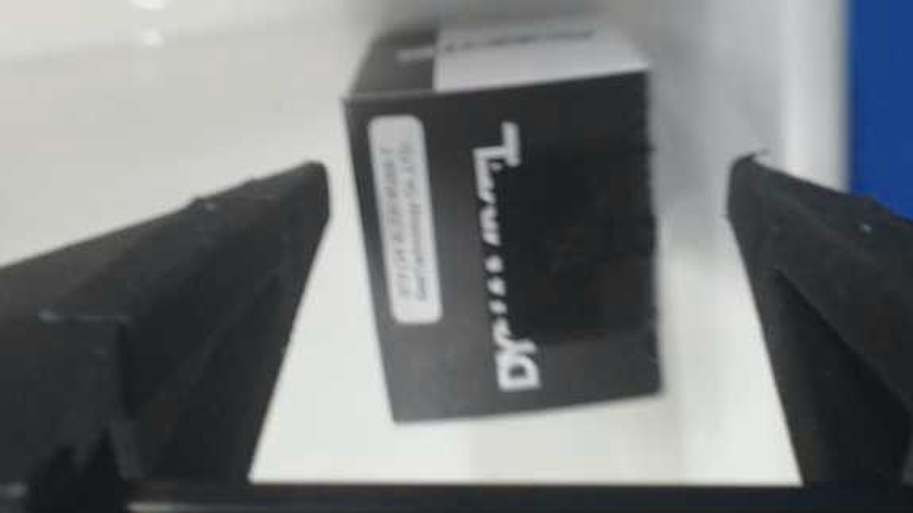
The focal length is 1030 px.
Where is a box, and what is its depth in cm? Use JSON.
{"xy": [499, 143], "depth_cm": 15.9}
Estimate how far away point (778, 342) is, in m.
0.135
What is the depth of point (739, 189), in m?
0.148
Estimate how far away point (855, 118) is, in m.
0.219
